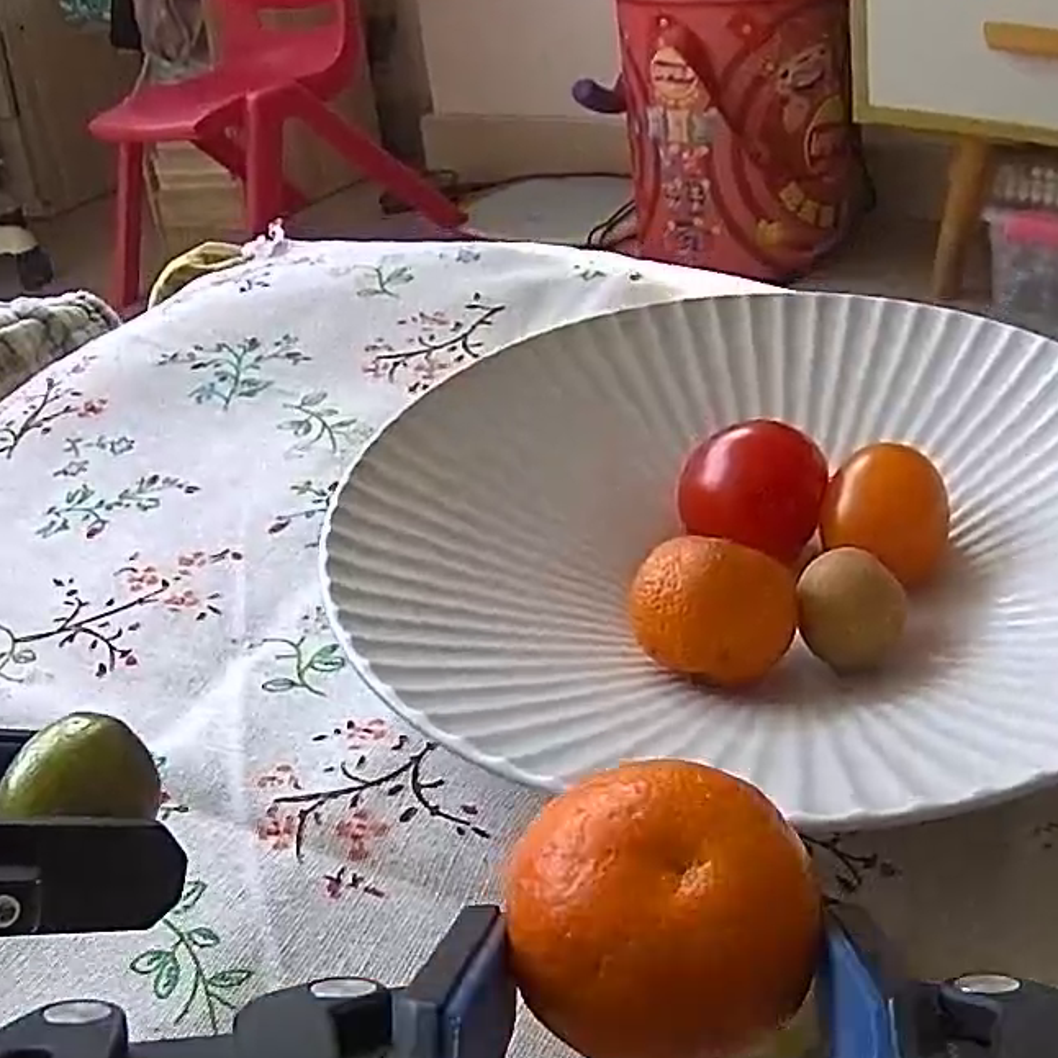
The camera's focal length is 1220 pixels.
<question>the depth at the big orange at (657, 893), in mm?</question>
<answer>127 millimeters</answer>
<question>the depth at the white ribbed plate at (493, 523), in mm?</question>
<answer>295 millimeters</answer>
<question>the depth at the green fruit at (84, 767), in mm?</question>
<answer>180 millimeters</answer>
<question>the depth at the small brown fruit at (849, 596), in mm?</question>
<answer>264 millimeters</answer>
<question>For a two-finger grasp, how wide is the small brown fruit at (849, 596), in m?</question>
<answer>0.023 meters</answer>
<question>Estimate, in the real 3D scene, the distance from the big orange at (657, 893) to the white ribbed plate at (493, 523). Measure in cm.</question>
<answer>18.2 centimeters</answer>
